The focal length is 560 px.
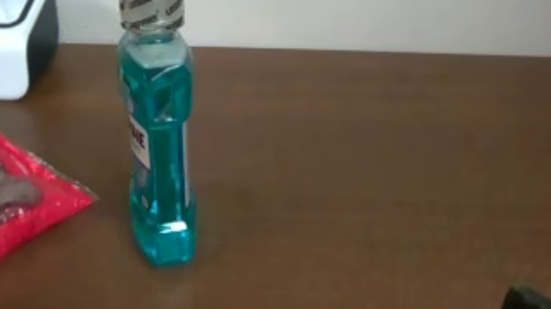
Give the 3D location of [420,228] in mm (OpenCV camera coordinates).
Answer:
(94, 48, 384)

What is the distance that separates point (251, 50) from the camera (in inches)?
24.31

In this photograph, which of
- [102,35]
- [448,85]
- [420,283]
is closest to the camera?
[420,283]

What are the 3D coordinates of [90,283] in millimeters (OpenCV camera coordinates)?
(-109, 76, 326)

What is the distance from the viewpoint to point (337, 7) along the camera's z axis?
1.976 feet

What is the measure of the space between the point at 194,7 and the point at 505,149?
340 mm

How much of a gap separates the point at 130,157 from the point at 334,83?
224mm

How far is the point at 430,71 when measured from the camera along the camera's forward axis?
592mm

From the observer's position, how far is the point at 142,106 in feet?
0.906

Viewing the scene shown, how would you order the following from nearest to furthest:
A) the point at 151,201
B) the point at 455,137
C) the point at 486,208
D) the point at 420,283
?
the point at 151,201 → the point at 420,283 → the point at 486,208 → the point at 455,137

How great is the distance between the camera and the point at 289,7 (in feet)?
1.975

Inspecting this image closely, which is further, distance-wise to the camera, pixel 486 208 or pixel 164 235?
pixel 486 208

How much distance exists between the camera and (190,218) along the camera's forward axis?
0.329 meters

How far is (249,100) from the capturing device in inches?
20.50

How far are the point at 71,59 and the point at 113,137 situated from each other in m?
0.174

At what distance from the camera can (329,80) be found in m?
0.566

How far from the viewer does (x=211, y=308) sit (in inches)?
12.51

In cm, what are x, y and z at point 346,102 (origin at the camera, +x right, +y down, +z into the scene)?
(6.4, -4.9, 52.5)

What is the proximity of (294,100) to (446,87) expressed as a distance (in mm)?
154

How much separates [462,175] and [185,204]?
0.223 meters

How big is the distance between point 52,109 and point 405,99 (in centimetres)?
32.6

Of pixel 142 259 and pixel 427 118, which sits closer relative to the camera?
pixel 142 259

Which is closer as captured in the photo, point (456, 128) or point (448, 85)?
point (456, 128)
